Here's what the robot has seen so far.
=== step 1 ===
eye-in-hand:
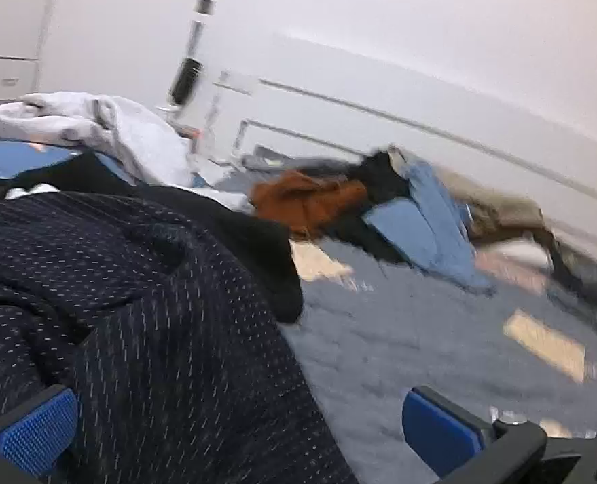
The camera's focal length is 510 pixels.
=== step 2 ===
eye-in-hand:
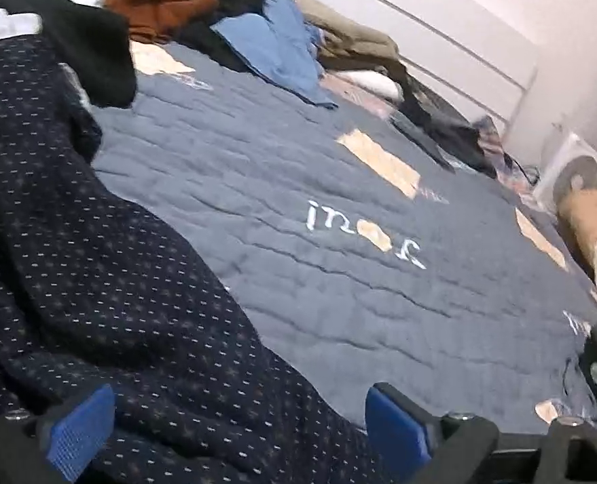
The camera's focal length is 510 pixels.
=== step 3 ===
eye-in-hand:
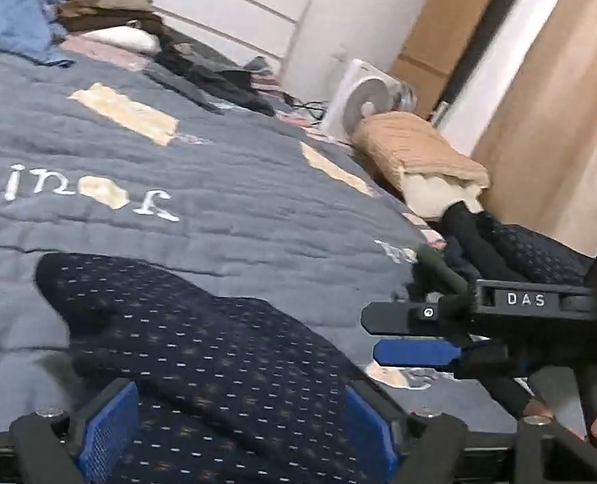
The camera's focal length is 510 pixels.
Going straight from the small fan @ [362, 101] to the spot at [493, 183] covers 587 millimetres.
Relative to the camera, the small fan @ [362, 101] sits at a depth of 1911 millimetres.
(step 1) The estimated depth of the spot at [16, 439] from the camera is 91 millimetres.
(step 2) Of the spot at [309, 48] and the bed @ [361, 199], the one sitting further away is the spot at [309, 48].
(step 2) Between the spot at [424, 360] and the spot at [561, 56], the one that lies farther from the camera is the spot at [561, 56].
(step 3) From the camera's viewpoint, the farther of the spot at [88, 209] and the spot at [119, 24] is the spot at [119, 24].
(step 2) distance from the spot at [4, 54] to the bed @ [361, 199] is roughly 589 millimetres
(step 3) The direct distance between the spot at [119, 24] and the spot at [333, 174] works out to 836 millimetres.
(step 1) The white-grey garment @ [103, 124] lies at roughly 1051 millimetres from the camera.
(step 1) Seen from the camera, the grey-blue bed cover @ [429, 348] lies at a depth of 738 millimetres.
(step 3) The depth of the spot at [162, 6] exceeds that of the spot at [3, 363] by 1343 millimetres.
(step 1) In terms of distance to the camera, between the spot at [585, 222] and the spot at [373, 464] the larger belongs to the spot at [585, 222].
